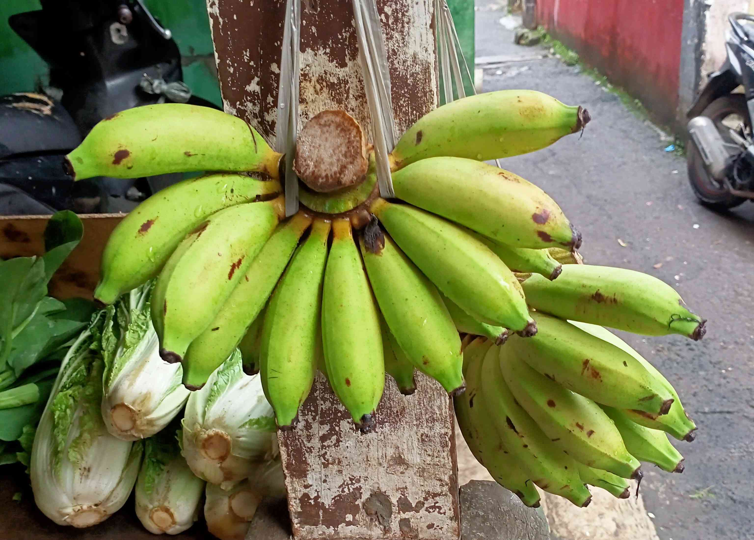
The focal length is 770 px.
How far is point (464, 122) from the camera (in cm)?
96.0
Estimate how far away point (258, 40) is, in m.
1.069
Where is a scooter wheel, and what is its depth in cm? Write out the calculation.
Pixel: (697, 163)
Edge pixels: (706, 205), (727, 95)
Size in pixels = √((727 - 706)² + (205 - 95)²) = 112 px
True size ≈ 48.1 cm
Depth = focal length × true size / size in pixels = 770 × 48.1 / 112 = 330.7 cm
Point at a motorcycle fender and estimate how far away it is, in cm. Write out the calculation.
Pixel: (714, 90)
Edge pixels: (686, 117), (733, 71)
Size in pixels = √((733 - 686)² + (117 - 71)²) = 66 px
True size ≈ 27.9 cm
Depth = focal length × true size / size in pixels = 770 × 27.9 / 66 = 325.5 cm
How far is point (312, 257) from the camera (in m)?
0.981
